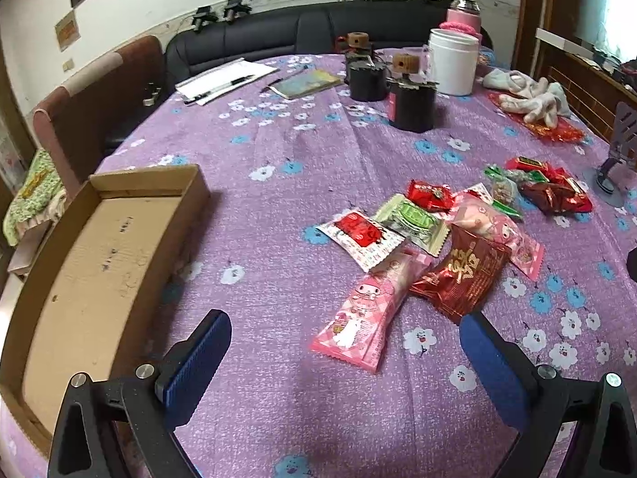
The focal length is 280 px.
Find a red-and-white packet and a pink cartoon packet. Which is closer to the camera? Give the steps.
Red-and-white packet: pixel (359, 235), depth ≈ 18.9 cm
Pink cartoon packet: pixel (372, 305), depth ≈ 15.9 cm
Compare the depths: 15.9 < 18.9
Closer: pink cartoon packet
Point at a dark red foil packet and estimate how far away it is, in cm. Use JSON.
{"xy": [464, 276], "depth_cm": 16.9}
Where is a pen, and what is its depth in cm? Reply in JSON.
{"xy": [241, 80], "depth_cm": 47.7}
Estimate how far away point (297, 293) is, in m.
0.187
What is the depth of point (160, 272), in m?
0.176
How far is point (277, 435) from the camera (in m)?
0.123
